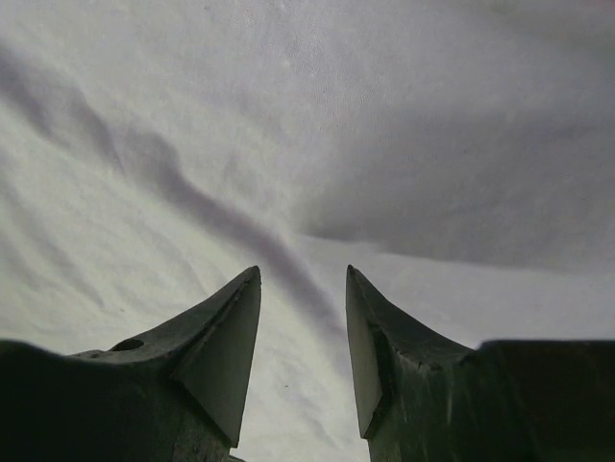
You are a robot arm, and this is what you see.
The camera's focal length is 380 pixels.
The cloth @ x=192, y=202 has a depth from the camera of 18 centimeters.
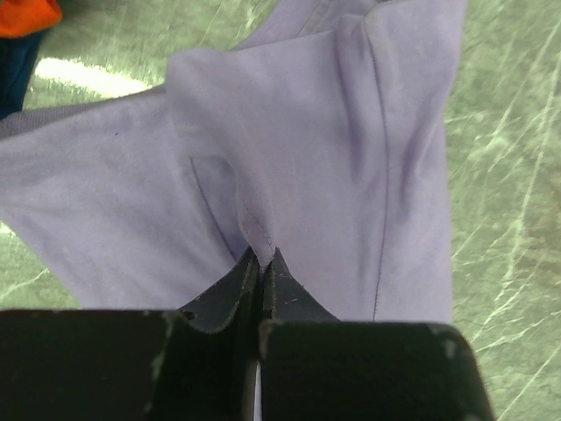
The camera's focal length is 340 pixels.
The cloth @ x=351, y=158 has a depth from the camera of 21 centimeters.
